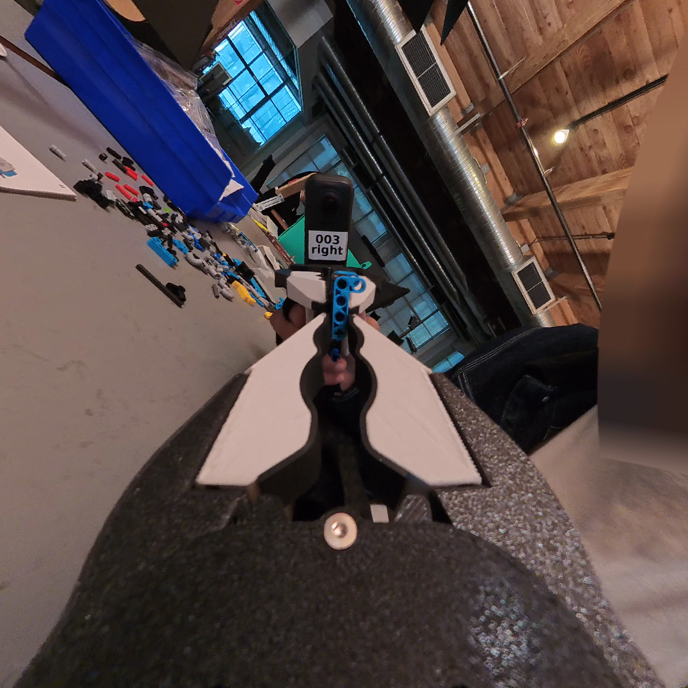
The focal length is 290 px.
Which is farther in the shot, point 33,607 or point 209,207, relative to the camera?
point 209,207

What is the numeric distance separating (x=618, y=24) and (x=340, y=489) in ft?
11.636

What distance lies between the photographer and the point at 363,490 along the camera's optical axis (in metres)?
0.304

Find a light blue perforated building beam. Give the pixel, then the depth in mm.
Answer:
(339,301), 144 mm

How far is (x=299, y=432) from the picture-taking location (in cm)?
7.5

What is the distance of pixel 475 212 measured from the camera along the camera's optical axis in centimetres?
351.3

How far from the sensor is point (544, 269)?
4.314 m

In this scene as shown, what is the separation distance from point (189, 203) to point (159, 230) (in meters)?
0.137

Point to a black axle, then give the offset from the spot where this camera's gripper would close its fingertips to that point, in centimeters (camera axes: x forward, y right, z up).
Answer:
(154, 280), offset (10.6, -16.9, 4.2)

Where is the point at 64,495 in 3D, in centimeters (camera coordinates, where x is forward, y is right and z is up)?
(11.2, -10.9, -5.9)

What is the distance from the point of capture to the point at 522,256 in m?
3.678

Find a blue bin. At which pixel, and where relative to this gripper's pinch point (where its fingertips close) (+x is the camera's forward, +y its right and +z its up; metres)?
(130, 96), offset (0.238, -0.289, 0.320)

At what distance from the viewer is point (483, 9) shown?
8.949 feet

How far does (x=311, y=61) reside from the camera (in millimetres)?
4747

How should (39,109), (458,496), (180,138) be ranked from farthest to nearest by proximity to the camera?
1. (180,138)
2. (39,109)
3. (458,496)

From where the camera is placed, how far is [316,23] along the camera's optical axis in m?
4.148

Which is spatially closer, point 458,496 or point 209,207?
point 458,496

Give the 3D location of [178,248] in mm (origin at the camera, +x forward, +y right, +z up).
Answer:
(352, -201, 117)

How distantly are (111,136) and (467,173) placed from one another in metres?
3.763

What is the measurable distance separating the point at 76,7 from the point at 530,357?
0.709m
